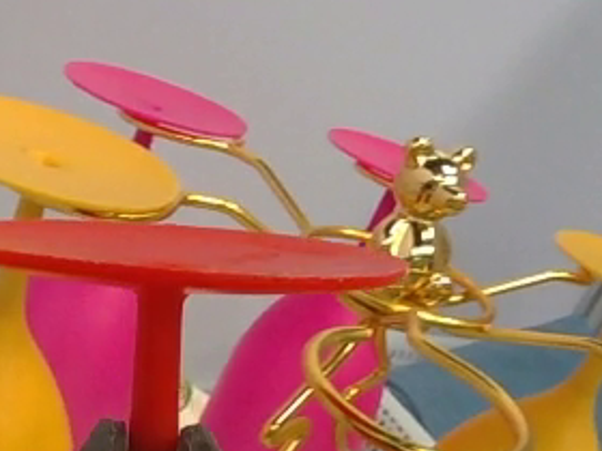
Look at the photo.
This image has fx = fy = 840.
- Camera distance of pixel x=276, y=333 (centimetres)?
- 33.6 centimetres
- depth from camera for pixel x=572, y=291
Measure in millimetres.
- 1003 millimetres
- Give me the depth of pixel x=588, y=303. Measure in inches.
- 40.1 inches
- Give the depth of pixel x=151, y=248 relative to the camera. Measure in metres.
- 0.125 metres
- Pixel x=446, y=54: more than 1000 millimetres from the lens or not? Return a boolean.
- False
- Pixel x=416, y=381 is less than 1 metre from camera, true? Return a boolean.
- True
